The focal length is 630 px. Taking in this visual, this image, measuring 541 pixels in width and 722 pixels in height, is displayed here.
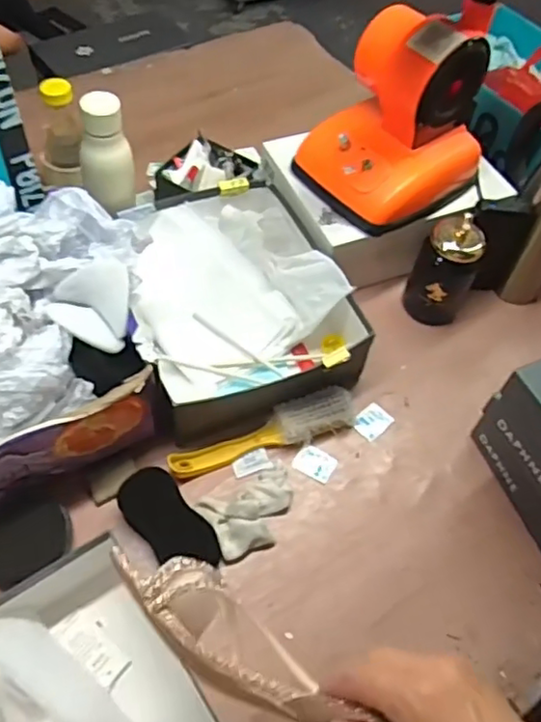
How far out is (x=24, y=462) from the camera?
624mm

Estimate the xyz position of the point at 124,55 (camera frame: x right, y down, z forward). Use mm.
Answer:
(-299, -626, 1259)

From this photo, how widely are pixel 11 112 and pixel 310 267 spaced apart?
383 millimetres

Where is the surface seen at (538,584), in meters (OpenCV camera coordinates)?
(0.286, 0.238, 0.688)

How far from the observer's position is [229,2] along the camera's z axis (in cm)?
254.4

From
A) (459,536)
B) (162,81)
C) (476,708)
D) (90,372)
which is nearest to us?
(476,708)

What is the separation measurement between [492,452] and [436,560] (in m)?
0.14

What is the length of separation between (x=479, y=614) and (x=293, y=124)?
2.829ft

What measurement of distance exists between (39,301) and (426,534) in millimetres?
491

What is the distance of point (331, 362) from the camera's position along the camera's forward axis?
708 mm

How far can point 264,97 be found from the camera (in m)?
1.18

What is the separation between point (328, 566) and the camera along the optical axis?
26.97 inches

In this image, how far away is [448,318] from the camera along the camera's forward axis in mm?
863

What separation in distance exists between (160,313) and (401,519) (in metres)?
0.39

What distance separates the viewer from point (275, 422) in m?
0.75

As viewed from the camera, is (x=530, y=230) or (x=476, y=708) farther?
(x=530, y=230)

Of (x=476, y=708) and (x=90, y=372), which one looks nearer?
(x=476, y=708)

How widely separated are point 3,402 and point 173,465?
203 millimetres

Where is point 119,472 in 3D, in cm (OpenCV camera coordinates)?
(-17.2, 12.6, 71.5)

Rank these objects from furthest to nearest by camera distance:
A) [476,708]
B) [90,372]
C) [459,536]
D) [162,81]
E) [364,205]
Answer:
1. [162,81]
2. [364,205]
3. [459,536]
4. [90,372]
5. [476,708]

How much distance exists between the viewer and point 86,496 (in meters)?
0.70

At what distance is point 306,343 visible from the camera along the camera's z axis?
2.762 ft

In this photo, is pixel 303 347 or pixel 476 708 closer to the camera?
pixel 476 708
